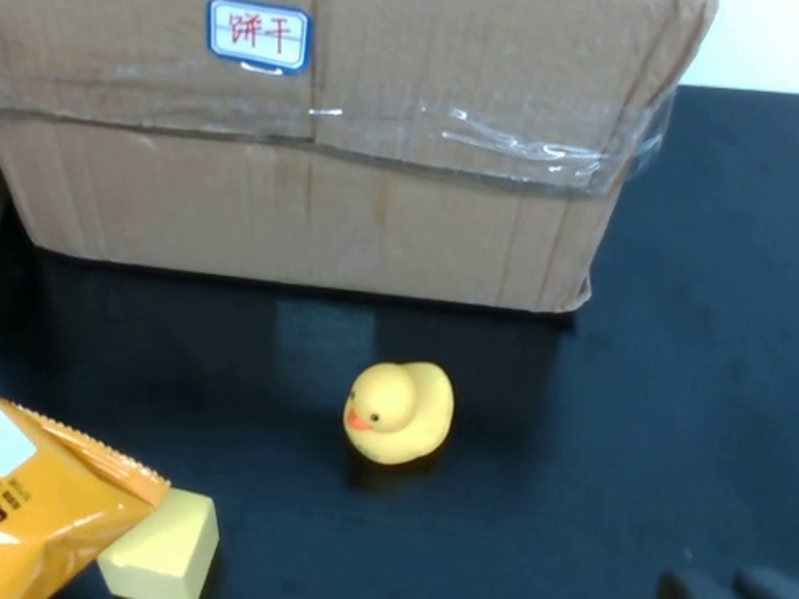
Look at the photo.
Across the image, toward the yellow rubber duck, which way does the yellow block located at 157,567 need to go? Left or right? right
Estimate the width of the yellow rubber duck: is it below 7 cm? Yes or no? Yes.
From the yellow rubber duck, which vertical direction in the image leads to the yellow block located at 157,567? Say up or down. down
